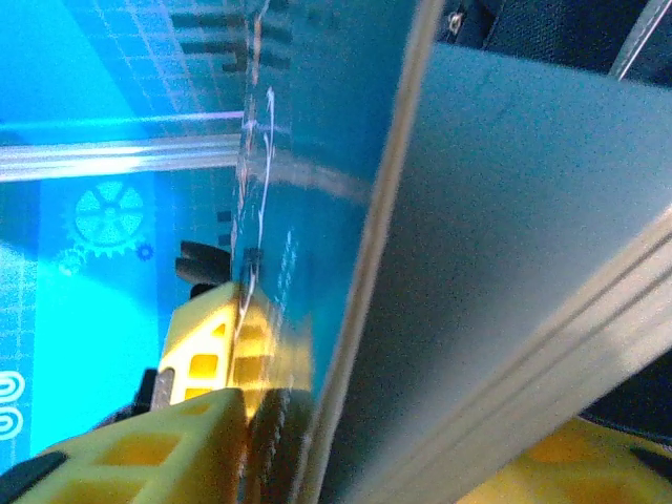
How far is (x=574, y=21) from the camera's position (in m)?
0.18

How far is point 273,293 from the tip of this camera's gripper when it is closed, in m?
0.03

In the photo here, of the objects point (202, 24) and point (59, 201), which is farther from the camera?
point (59, 201)

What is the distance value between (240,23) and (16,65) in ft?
0.98

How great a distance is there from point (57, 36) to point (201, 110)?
203 millimetres

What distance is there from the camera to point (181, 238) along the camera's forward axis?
710 millimetres

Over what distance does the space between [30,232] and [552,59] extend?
2.606 feet

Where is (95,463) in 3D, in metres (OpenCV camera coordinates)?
(-0.037, 0.032, 0.062)

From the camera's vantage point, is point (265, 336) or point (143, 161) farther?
point (143, 161)

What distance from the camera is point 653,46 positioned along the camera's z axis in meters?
0.14

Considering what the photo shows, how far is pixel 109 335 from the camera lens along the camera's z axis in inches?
26.25

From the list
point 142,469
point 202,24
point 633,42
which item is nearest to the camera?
point 142,469

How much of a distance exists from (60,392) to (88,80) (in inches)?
18.68

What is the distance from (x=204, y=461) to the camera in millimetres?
68

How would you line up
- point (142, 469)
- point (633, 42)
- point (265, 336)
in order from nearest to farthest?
point (142, 469), point (265, 336), point (633, 42)

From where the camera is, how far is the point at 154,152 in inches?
27.89

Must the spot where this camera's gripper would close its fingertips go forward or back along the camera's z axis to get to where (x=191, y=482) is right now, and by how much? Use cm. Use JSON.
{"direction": "back", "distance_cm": 3.0}

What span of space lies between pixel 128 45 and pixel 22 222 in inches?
15.17

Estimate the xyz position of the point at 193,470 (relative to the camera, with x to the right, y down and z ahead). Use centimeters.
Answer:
(-2.3, 3.4, 6.4)

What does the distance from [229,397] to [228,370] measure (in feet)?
0.24

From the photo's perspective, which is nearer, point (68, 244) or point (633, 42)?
point (633, 42)

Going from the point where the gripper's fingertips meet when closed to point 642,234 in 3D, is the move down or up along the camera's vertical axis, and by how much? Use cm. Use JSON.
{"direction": "up", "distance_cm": 3.7}

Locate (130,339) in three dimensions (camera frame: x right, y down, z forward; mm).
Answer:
(-338, 137, 668)

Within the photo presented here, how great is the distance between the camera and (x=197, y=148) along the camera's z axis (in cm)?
71.5

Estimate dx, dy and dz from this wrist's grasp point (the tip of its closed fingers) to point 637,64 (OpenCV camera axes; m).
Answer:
(0.106, -0.103, 0.053)

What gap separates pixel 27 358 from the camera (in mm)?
650

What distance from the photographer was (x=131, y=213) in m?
0.71
